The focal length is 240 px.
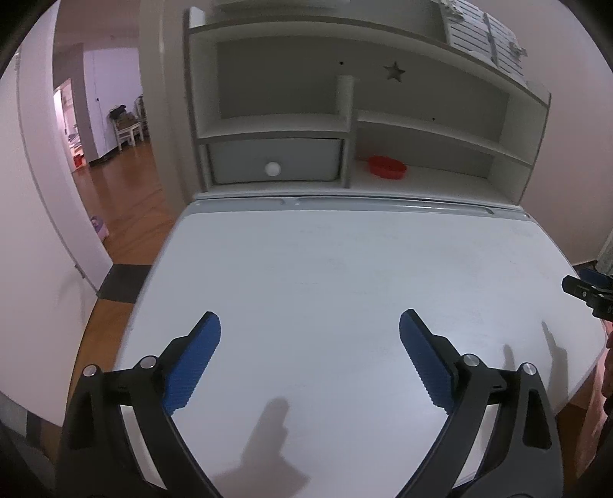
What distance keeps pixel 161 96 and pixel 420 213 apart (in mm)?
601

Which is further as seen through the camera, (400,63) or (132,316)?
(400,63)

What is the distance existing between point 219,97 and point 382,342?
19.84 inches

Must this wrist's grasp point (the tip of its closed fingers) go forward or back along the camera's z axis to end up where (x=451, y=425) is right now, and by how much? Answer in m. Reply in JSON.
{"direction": "back", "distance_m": 0.089}

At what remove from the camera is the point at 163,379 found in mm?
61

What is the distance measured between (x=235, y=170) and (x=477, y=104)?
59.7cm

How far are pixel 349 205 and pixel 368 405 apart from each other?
28.6 cm

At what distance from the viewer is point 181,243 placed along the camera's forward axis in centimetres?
28.7

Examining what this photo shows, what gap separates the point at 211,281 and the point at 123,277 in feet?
4.16

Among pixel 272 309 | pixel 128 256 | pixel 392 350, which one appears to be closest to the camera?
pixel 392 350

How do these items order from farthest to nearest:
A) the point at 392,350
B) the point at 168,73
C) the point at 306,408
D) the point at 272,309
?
1. the point at 168,73
2. the point at 272,309
3. the point at 392,350
4. the point at 306,408

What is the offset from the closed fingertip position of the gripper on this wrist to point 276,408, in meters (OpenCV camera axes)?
(-0.023, 0.088, 0.021)

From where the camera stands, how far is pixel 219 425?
0.444 feet

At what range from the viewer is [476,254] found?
285 millimetres

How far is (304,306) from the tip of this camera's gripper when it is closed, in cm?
9.6

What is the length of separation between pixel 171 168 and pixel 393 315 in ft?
1.93

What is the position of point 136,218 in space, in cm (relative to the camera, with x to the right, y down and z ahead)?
(-135.6, -25.1, 149.5)

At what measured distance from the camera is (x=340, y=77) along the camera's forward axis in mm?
367

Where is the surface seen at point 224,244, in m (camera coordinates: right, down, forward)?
(-0.106, -0.008, 0.288)

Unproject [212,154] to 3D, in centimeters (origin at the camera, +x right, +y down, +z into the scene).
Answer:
(-16.4, -16.5, 35.8)

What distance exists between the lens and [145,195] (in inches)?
69.27

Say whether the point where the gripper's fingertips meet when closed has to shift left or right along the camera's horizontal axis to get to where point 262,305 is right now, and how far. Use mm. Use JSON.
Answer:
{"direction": "left", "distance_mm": 44}

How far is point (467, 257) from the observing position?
0.28 m

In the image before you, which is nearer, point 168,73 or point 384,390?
point 384,390

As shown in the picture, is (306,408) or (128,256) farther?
(128,256)

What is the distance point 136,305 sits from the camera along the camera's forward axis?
20.9 cm

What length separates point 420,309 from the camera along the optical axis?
0.22 m
